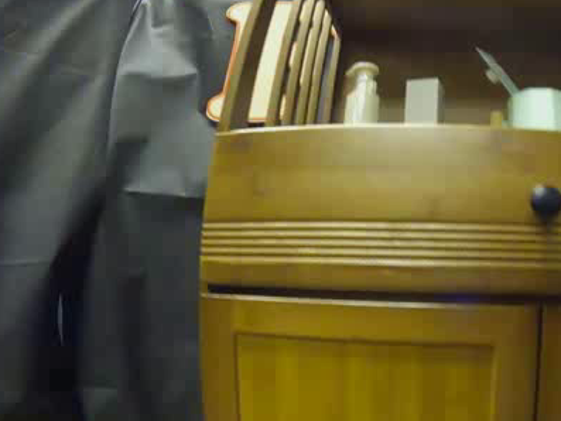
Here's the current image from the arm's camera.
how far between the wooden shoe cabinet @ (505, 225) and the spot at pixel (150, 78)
About 0.780 metres.

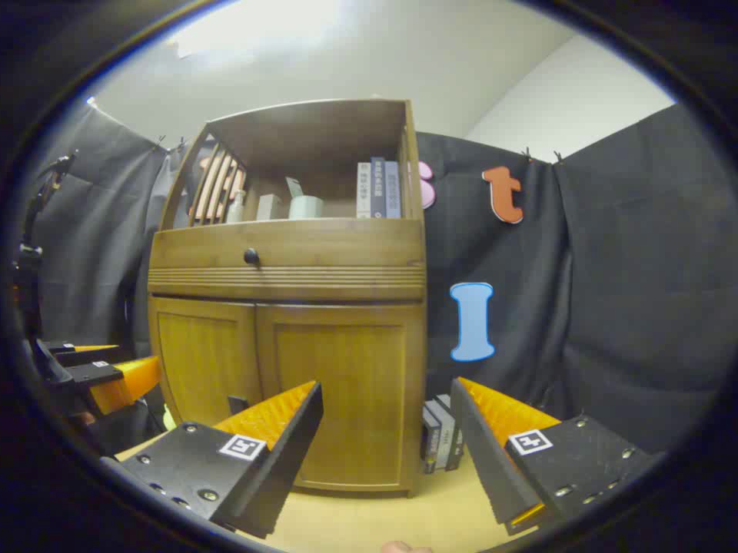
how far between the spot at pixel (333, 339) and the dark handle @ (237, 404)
About 0.232 metres.

